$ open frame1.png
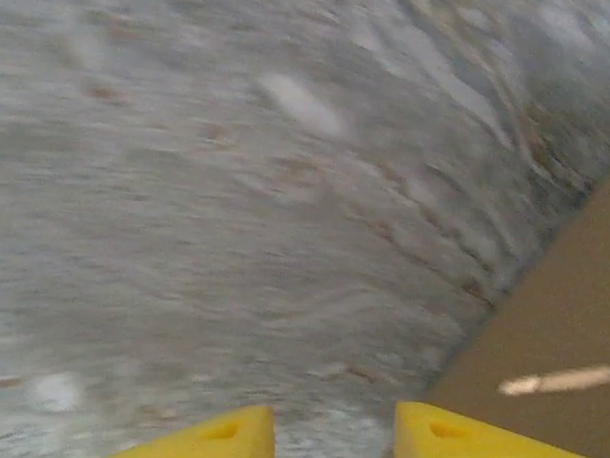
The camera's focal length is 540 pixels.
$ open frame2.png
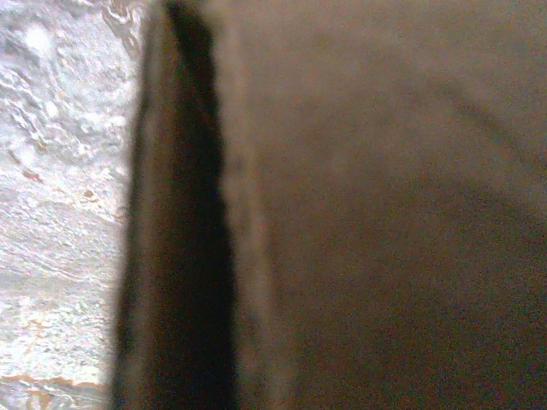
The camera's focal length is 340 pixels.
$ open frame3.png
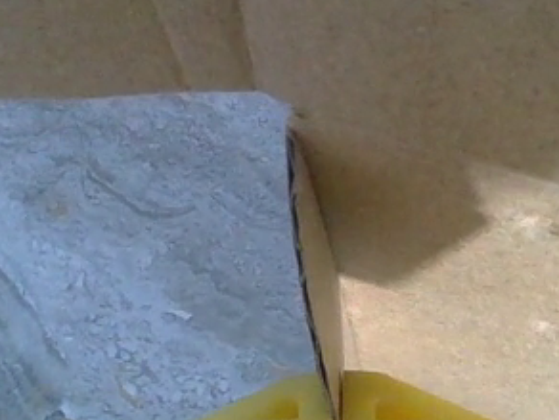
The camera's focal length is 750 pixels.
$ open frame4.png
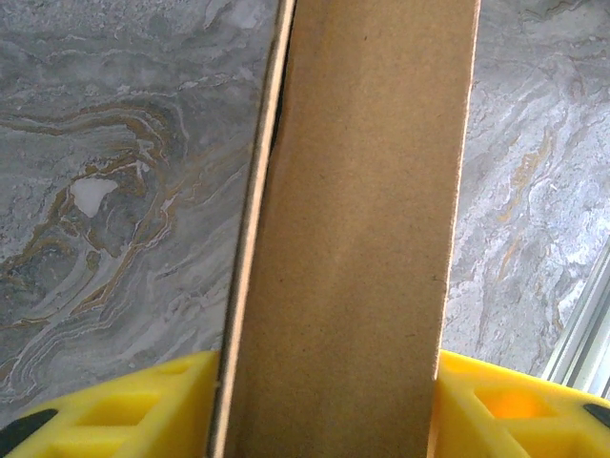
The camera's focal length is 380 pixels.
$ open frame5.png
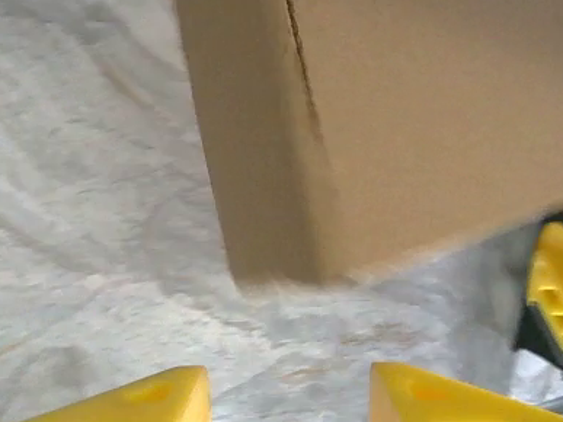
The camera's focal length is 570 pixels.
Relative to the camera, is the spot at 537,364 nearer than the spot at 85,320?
no
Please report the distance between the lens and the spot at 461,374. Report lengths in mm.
Depth: 403 mm.
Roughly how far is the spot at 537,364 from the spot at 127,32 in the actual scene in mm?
They're about 449 mm apart.
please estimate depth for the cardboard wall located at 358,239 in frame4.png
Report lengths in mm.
Depth: 72 mm.
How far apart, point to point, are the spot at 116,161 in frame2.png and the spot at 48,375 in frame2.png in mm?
roughly 140 mm
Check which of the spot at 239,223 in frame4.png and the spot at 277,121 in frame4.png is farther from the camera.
The spot at 239,223 in frame4.png is farther.
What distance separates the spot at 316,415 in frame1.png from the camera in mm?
Roughly 174 mm.
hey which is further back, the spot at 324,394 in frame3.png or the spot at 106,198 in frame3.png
I think the spot at 106,198 in frame3.png.
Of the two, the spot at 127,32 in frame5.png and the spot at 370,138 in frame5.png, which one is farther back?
It's the spot at 127,32 in frame5.png.
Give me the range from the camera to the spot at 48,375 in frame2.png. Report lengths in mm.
Somewhere near 202 mm.
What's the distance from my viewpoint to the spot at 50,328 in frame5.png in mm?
The depth is 194 mm.
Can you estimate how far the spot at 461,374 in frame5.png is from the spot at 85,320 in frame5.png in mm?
Straight line: 290 mm.
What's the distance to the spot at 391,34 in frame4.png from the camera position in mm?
I'd estimate 76 mm.
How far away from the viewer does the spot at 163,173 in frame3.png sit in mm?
Estimated at 288 mm.
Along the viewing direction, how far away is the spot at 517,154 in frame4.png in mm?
The depth is 253 mm.
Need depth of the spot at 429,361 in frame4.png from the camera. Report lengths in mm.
Estimated at 70 mm.
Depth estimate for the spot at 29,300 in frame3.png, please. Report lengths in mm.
About 283 mm from the camera.
